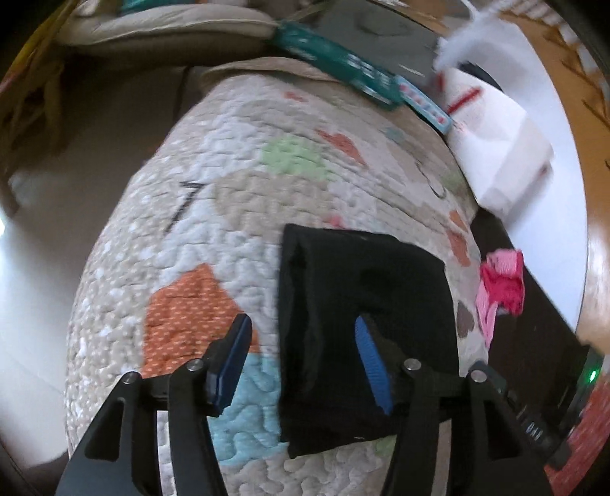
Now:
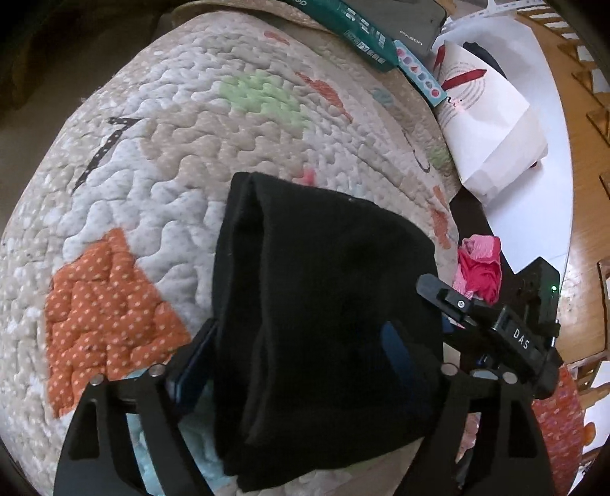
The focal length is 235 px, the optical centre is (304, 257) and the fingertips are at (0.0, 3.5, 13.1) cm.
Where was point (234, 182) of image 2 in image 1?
[284, 232]
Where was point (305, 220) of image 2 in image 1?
[333, 253]
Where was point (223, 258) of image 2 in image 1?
[283, 284]
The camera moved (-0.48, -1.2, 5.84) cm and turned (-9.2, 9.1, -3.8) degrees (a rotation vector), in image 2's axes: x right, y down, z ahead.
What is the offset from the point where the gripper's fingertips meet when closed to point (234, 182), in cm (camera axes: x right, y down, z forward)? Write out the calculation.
Match in image 1: (284, 232)
Lens distortion: too large to triangulate
Depth by eye ≈ 12.8 cm
Right of the camera ≈ -4.1 cm
Down from the camera ≈ -4.4 cm
Offset = (right, down, depth) − fingertips = (-4.1, -4.4, 12.8) − (0.0, 3.5, 13.1) = (-4.1, -7.9, -0.3) cm
Between the fingers? no
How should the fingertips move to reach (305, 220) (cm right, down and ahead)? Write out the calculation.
Match in image 1: (333, 253)
Lens distortion: small
Without the rotation = (333, 253) rotated by (9.2, -9.1, 3.8) degrees = (297, 216)
Disparity in x = 297 − 305 = -8 px, too small to triangulate
Depth by eye ≈ 12.3 cm
Right of the camera = (x − centre x) × depth ÷ focal length = (305 − 304) × 12.3 ÷ 235 = 0.1 cm
Down from the camera = (y − centre y) × depth ÷ focal length = (220 − 257) × 12.3 ÷ 235 = -1.9 cm
Offset = (right, down, depth) − fingertips = (0.1, -1.9, 12.3) − (0.0, 3.5, 13.1) = (0.1, -5.4, -0.8) cm
Between the fingers? no
